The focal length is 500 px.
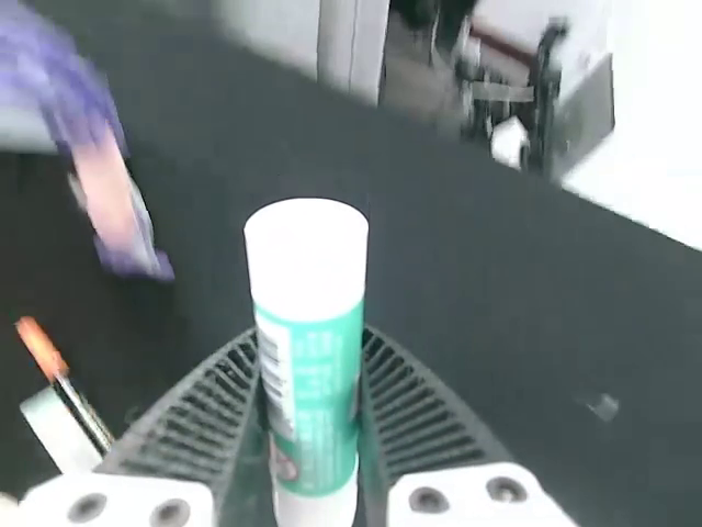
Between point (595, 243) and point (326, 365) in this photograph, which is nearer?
point (326, 365)

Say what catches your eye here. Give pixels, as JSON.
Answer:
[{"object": "glue stick", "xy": [304, 246]}]

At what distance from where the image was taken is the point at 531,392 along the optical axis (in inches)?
12.19

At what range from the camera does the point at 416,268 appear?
0.335 metres

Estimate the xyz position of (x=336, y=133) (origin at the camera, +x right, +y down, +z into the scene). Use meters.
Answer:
(-0.007, -0.096, 0.376)

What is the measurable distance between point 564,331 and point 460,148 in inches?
6.23

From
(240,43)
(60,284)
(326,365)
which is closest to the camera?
(326,365)

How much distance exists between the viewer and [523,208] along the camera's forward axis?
0.378 metres

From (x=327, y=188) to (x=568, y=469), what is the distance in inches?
9.13

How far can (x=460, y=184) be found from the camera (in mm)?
377

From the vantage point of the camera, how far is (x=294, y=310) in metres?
0.093

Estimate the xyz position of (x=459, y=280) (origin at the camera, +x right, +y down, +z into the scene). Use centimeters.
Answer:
(7.8, 1.4, 33.8)

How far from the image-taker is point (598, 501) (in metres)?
0.286

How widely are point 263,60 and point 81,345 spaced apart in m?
0.251

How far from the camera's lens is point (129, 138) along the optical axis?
336 mm

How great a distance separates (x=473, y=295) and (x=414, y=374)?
9.42 inches

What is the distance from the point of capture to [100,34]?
371 millimetres

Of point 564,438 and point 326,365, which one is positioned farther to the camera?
point 564,438
